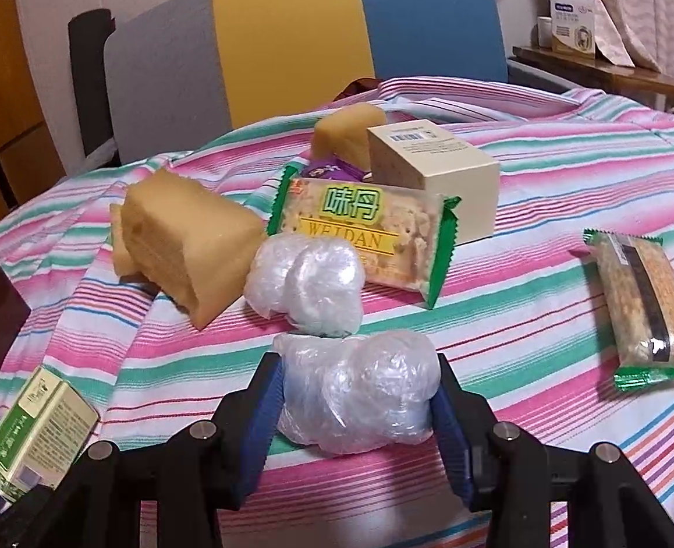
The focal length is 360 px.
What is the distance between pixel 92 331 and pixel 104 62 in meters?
1.011

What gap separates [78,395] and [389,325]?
0.157m

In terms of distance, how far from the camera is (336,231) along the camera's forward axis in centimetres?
18.4

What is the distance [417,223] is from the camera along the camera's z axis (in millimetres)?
169

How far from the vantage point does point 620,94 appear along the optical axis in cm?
59.5

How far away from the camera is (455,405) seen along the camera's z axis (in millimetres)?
87

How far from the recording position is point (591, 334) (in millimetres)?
138

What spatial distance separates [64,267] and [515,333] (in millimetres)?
349

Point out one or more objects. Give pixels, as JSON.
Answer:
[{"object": "cluttered wooden shelf", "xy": [652, 74]}]

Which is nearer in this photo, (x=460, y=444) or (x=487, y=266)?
(x=460, y=444)

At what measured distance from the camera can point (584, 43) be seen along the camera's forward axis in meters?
0.733

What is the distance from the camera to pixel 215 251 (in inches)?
6.28

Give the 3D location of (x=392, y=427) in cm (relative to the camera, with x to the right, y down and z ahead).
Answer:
(1.6, 4.7, 10.1)

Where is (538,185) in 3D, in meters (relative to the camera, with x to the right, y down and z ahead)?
(0.160, -0.070, 0.246)

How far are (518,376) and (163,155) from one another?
0.456 meters

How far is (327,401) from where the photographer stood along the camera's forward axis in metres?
0.104

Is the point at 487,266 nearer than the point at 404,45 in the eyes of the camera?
Yes
